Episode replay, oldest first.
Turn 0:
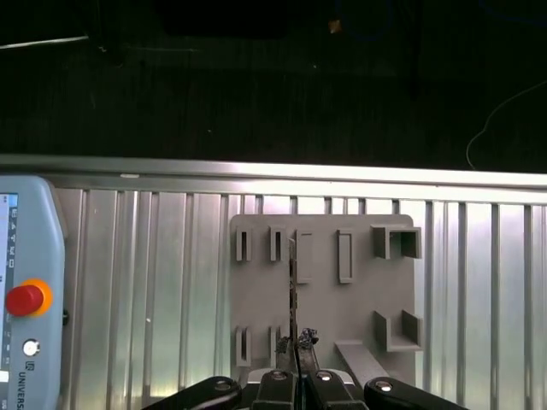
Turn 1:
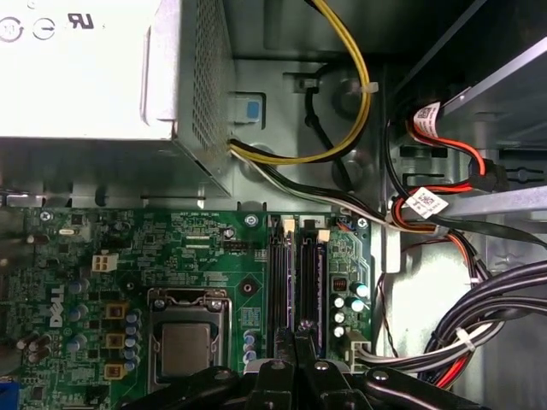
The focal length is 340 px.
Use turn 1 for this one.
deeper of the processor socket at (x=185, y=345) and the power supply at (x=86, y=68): the processor socket
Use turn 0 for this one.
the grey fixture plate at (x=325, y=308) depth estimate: 37.8cm
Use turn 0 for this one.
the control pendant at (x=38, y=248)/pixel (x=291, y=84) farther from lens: pixel (x=291, y=84)
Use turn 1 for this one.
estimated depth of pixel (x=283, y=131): 23.7cm
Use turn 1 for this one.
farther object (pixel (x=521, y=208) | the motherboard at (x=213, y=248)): the motherboard at (x=213, y=248)
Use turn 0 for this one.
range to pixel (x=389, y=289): 38.0cm
